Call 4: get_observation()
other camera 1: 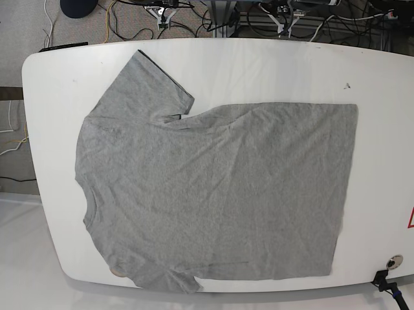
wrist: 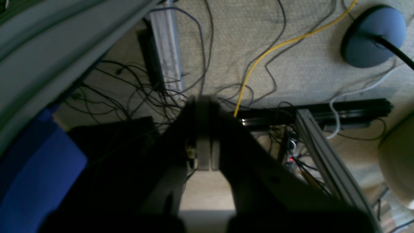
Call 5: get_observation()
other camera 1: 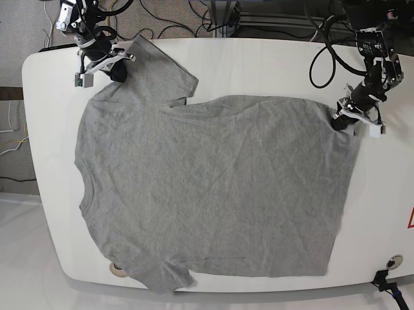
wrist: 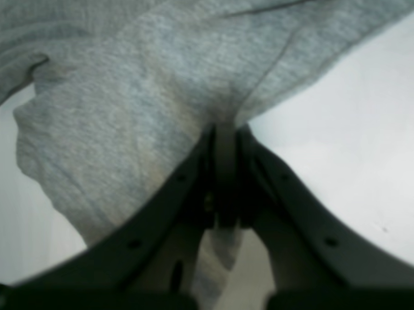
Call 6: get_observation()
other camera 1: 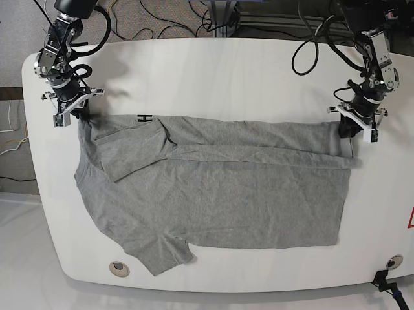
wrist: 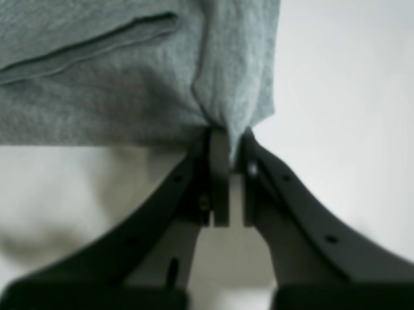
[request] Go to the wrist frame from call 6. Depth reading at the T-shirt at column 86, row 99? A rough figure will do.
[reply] approximately 13 centimetres
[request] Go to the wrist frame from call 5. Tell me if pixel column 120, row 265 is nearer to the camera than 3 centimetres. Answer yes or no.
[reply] no
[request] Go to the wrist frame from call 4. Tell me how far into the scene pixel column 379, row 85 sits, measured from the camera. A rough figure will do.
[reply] approximately 69 centimetres
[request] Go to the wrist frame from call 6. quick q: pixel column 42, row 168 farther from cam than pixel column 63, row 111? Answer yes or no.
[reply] yes
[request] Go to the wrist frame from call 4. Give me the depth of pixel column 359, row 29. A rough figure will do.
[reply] approximately 52 centimetres
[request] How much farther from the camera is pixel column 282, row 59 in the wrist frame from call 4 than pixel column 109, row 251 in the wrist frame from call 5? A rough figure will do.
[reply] 55 centimetres
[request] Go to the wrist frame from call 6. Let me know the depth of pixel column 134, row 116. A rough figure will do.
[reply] approximately 12 centimetres
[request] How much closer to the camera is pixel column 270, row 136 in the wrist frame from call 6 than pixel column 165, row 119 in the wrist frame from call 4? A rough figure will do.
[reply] 56 centimetres
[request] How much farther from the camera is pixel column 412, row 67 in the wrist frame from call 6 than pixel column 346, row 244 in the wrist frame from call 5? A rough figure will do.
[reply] 8 centimetres
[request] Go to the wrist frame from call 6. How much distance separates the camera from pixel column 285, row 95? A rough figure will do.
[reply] approximately 15 centimetres
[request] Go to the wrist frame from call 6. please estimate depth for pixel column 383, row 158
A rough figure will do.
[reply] approximately 14 centimetres
